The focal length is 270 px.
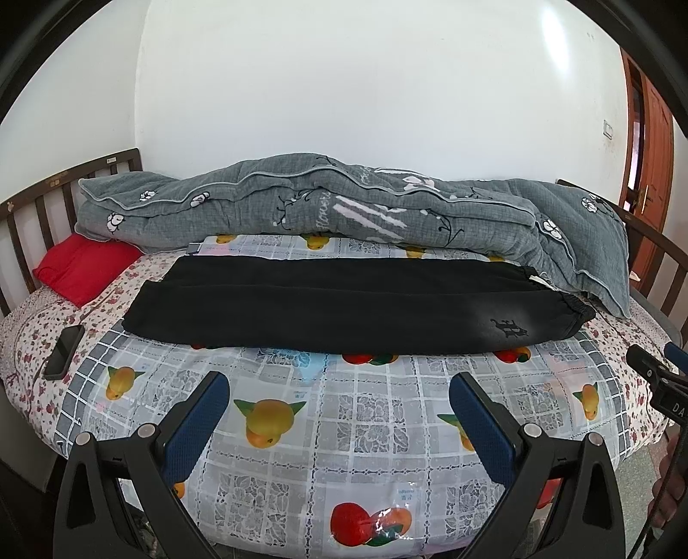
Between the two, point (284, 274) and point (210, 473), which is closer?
point (210, 473)

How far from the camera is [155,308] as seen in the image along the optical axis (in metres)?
0.388

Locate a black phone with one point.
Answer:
[63,350]

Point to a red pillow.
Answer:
(82,267)

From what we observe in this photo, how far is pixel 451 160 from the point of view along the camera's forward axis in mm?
769

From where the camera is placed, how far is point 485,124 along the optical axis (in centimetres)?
67.3

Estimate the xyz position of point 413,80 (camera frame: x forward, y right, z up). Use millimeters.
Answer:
(627, 239, 713)

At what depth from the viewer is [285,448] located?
0.247 metres

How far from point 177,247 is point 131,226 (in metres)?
0.166

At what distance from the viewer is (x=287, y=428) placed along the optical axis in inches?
10.51

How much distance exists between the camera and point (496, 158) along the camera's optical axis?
0.734m

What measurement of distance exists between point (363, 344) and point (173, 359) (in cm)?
28.4

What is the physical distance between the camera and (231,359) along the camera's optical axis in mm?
343

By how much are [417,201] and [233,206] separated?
0.487 meters

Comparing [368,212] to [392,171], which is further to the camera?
[392,171]

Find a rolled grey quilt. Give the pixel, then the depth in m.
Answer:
[344, 211], 0.599 m

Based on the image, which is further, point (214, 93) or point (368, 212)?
point (214, 93)

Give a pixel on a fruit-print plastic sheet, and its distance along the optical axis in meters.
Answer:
(344, 430), 0.268 meters

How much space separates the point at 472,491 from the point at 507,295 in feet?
1.245

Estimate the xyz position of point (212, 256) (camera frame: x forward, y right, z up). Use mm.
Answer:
(569, -302, 97)

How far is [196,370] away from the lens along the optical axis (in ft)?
1.042
